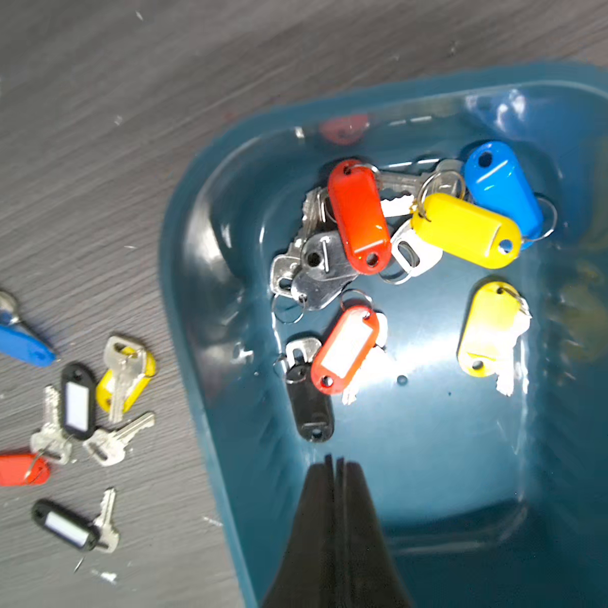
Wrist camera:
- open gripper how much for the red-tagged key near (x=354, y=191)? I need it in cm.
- 1.9 cm
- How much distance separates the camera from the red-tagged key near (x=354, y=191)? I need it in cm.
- 14.0 cm
